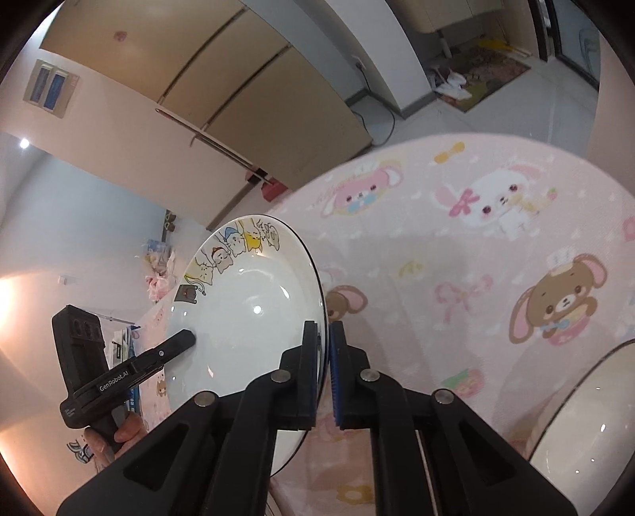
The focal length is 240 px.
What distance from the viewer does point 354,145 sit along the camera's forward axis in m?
1.136

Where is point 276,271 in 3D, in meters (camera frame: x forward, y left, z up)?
(0.179, 0.030, -0.005)

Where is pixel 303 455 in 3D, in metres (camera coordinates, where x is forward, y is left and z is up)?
(0.177, 0.012, -0.177)

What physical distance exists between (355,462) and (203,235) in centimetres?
224.1

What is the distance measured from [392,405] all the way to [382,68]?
128.2cm

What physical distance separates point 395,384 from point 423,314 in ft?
0.346

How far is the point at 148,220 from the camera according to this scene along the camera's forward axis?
8.976 feet

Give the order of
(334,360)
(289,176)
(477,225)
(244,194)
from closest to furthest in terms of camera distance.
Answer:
(334,360) → (477,225) → (289,176) → (244,194)

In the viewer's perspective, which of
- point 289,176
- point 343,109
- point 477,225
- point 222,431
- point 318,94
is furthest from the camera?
point 289,176

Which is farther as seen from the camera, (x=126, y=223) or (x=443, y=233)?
(x=126, y=223)

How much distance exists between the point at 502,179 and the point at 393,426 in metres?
0.198

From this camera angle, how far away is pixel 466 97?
2.927 feet

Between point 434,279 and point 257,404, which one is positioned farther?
point 434,279

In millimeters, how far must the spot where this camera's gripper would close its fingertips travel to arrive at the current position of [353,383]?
54

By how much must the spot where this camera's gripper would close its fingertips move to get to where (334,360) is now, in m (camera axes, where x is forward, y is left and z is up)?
(-0.040, -0.006, 0.000)

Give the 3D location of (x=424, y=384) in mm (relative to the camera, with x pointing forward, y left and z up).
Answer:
(146, -76, -85)

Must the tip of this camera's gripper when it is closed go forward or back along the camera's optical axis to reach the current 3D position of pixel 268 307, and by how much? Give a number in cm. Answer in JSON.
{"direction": "forward", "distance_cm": 4.7}

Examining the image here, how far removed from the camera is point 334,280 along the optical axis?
0.219 metres

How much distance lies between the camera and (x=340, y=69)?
3.803ft

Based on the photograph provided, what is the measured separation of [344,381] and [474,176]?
18.9 cm

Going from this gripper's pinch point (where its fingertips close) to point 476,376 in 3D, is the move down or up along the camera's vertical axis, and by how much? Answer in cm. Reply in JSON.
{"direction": "down", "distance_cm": 3.8}

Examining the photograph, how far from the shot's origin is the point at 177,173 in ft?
4.599

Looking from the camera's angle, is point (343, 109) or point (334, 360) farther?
point (343, 109)

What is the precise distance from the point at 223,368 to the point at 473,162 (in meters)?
0.283

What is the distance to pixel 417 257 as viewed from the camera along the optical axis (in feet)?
0.588

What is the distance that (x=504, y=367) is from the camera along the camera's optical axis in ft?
0.378

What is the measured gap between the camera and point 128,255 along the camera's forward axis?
89.60 inches
